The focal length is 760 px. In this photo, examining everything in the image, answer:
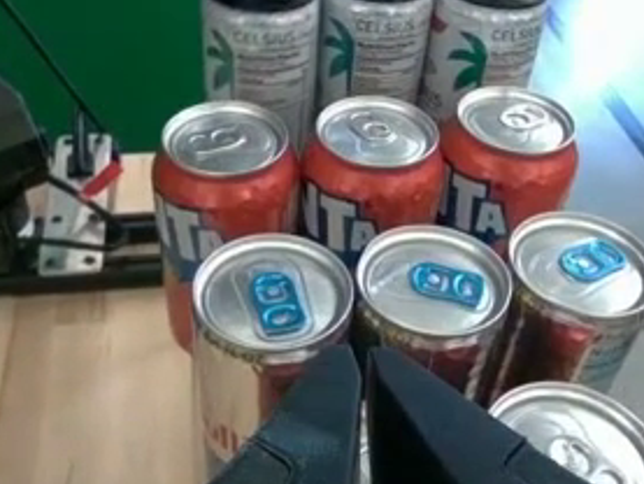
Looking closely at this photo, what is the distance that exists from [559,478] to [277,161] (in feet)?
0.845

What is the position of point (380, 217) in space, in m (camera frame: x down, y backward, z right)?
(-0.010, -0.325, 0.025)

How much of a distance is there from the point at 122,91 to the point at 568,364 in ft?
4.701

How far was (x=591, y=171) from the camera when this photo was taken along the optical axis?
7.348 ft

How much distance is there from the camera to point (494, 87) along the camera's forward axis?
0.368 m

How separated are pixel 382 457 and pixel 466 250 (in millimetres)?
176

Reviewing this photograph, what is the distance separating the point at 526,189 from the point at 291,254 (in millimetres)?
130

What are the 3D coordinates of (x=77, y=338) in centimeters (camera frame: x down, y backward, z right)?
(7.4, -57.6, -18.8)

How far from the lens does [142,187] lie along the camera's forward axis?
70.3 centimetres

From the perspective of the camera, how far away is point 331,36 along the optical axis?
375 mm

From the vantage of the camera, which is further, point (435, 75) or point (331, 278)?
point (435, 75)

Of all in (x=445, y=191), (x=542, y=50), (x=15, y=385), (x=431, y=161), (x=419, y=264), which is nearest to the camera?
(x=419, y=264)

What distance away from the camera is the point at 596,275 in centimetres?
25.6

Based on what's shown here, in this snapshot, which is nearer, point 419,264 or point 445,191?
point 419,264

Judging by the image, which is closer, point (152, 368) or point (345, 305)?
point (345, 305)

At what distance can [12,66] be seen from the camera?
1.449 metres

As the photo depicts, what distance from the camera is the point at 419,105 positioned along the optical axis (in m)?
0.407

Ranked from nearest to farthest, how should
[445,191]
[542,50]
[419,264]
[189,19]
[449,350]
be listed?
[449,350] < [419,264] < [445,191] < [189,19] < [542,50]

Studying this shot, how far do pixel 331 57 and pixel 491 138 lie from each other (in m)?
0.095

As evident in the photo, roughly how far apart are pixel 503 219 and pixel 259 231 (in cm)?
11.2

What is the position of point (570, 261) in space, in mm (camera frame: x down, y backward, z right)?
(7, -261, 85)

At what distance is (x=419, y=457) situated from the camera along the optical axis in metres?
0.075

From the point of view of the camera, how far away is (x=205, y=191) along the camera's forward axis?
0.308 meters
